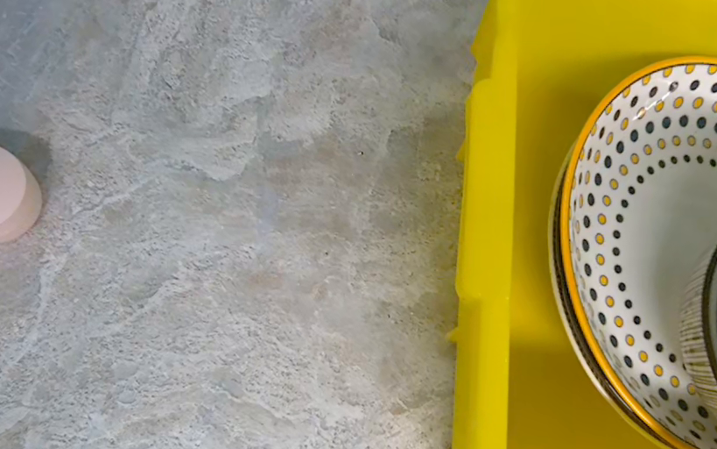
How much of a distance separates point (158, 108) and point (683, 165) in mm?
290

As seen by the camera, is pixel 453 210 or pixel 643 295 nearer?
pixel 643 295

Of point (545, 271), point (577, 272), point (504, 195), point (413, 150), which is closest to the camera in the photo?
point (504, 195)

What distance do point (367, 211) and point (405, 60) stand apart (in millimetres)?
94

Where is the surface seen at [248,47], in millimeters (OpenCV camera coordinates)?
(-59, -92, 352)

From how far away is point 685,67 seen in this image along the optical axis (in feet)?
0.984

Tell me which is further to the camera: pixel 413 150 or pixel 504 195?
pixel 413 150

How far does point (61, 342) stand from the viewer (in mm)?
299

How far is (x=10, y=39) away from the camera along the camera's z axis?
34.0 centimetres

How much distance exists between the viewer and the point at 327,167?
335mm

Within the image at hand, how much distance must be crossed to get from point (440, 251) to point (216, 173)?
0.125 meters

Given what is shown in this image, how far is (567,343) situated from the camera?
309mm

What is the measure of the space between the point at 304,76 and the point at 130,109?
0.092 meters

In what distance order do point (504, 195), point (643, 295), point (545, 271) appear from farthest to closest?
point (545, 271) > point (643, 295) > point (504, 195)

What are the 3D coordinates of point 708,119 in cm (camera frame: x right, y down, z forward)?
(20.4, -5.7, 31.8)

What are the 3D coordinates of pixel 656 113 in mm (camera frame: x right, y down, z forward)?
(168, -58, 312)

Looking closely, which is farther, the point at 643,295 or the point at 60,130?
the point at 60,130

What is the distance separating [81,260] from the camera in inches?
12.22

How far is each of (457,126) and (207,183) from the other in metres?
0.143

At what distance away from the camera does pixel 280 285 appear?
31.5 centimetres

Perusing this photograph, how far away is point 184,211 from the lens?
0.322m

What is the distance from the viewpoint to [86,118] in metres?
0.331

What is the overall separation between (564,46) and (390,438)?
219 millimetres
